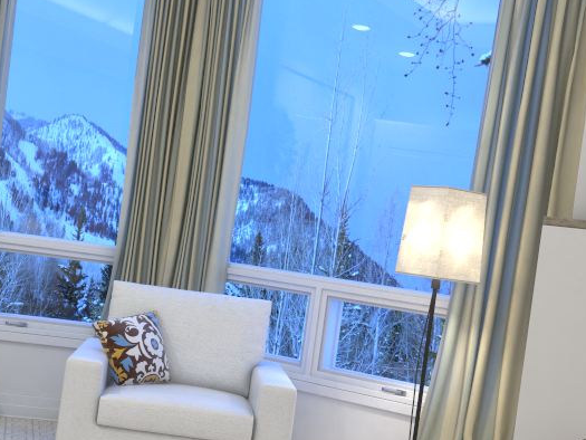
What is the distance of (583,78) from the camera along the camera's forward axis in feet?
12.0

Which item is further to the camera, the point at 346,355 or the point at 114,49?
the point at 114,49

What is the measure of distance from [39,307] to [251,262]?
0.98 metres

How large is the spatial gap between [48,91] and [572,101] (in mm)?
2264

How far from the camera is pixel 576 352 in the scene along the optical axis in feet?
10.3

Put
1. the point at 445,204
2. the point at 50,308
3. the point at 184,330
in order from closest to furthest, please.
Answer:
1. the point at 445,204
2. the point at 184,330
3. the point at 50,308

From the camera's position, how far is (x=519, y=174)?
12.2 feet

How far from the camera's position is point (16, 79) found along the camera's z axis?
4413 millimetres

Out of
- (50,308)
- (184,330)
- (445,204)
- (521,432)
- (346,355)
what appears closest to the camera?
(521,432)

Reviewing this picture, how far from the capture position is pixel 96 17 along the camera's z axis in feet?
14.8

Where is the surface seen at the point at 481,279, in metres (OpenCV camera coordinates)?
(0.69, 0.22, 3.72)

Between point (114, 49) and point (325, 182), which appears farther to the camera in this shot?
point (114, 49)

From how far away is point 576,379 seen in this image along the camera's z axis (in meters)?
3.15

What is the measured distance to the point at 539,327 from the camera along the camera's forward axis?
321 centimetres

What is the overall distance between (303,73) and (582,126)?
127cm

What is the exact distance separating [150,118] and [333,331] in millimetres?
1294

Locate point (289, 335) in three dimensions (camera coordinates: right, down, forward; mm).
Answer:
(-16, 492, 4217)

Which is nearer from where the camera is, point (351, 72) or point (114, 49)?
point (351, 72)

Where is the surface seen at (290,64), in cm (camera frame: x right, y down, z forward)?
(-1, -69, 441)

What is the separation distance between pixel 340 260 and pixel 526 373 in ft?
3.81

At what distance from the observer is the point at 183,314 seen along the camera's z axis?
12.4 ft

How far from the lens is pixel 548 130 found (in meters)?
3.66

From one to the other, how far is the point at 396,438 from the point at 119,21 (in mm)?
2238
